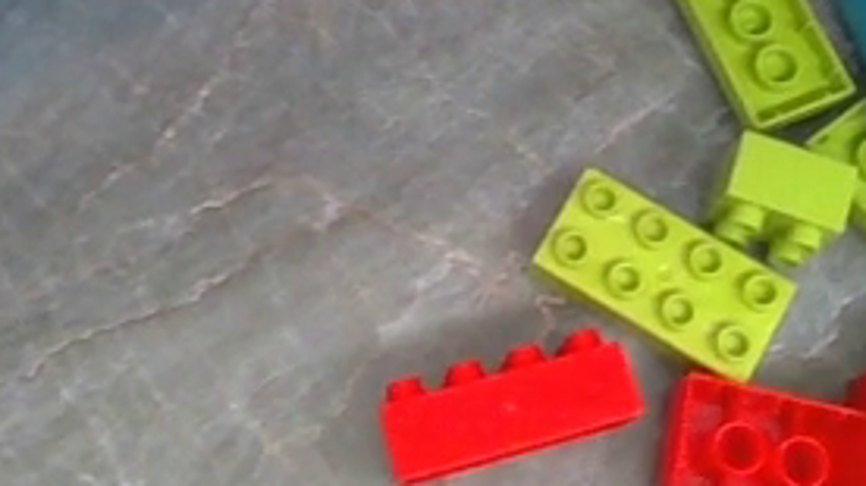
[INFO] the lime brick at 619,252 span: 63 mm
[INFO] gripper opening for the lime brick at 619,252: 31 mm
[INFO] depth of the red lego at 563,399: 307 mm
